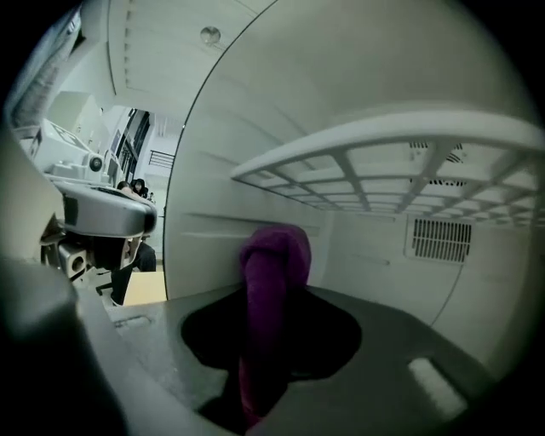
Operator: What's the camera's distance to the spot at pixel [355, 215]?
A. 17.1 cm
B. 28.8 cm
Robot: A
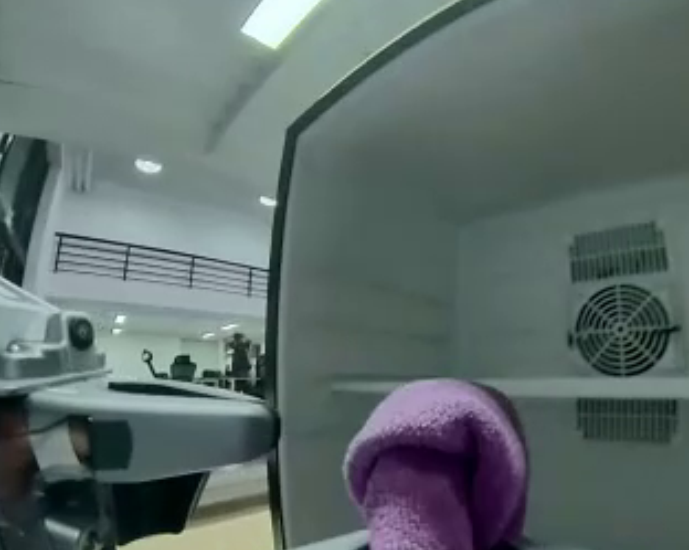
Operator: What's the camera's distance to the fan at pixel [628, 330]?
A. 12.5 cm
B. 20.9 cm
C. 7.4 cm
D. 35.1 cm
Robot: B
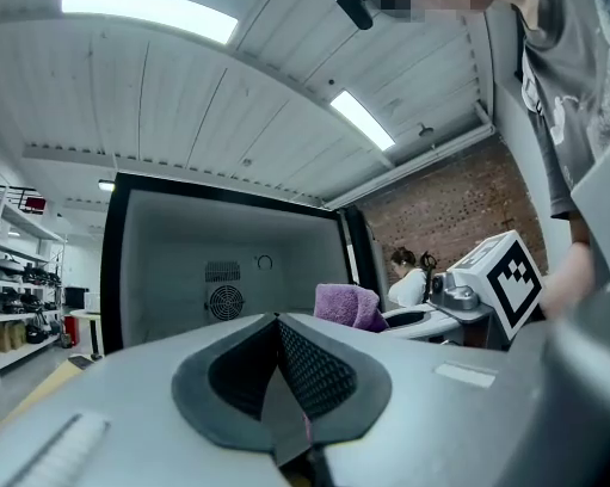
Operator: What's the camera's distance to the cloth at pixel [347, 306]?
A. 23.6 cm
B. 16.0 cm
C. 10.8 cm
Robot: B
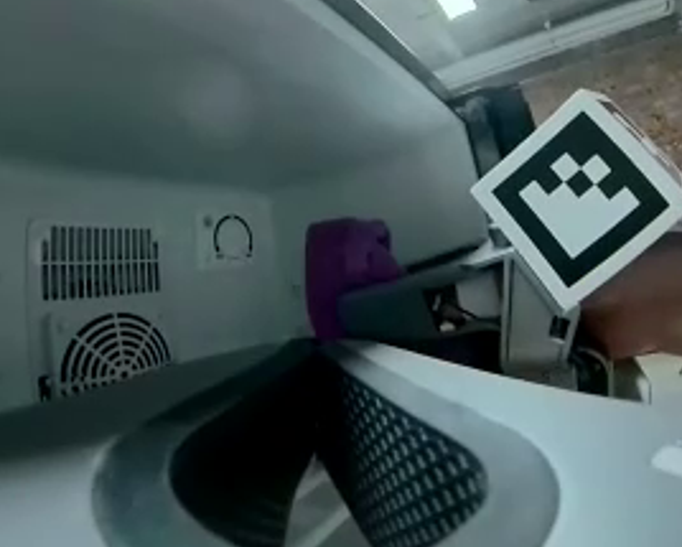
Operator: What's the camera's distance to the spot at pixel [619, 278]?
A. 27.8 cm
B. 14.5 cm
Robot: B
